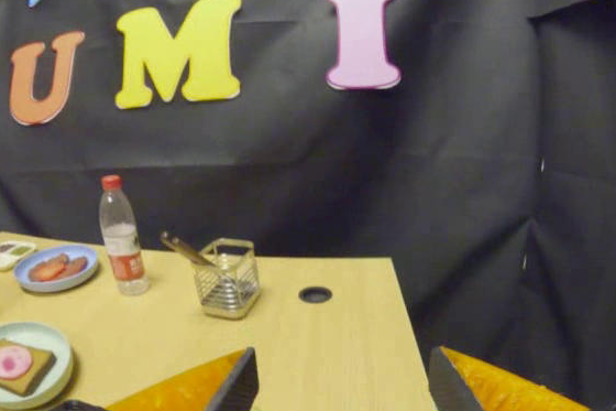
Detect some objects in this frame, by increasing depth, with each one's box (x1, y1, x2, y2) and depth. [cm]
- metal wire basket: [194, 238, 261, 320]; 48.4 cm
- plastic bottle: [99, 175, 151, 295]; 49.5 cm

